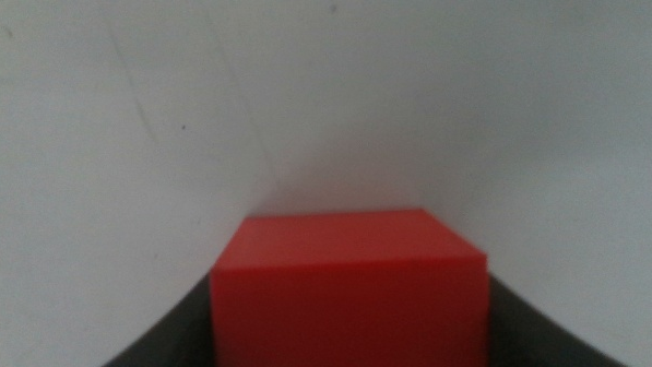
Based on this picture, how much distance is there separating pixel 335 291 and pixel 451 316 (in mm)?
24

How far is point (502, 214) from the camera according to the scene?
0.157 metres

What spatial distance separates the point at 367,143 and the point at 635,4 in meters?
0.095

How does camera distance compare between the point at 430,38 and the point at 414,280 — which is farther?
the point at 430,38

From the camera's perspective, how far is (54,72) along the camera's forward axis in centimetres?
13.3

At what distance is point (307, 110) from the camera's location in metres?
0.145

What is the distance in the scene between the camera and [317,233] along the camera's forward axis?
0.409 ft

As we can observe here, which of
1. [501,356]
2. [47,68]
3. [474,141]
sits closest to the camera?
[501,356]

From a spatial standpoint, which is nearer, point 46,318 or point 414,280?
point 414,280

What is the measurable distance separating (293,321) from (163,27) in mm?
89

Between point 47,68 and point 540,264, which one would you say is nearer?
point 47,68

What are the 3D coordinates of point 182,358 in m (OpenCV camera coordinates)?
(-0.023, 0.029, 0.082)

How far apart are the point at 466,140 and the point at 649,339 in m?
0.094

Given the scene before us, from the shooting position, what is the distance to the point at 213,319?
3.78 inches

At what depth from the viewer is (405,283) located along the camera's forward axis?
0.098m

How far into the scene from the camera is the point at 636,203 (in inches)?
6.32

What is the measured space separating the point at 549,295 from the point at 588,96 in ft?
0.212

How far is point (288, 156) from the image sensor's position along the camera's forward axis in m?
0.146

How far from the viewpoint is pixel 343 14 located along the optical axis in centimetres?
14.4

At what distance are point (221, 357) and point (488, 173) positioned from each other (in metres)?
0.100

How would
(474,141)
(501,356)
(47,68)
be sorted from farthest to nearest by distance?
(474,141), (47,68), (501,356)

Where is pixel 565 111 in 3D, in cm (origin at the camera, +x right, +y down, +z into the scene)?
(7.5, -2.3, 15.6)

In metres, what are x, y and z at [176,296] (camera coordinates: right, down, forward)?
(-0.044, 0.033, 0.145)
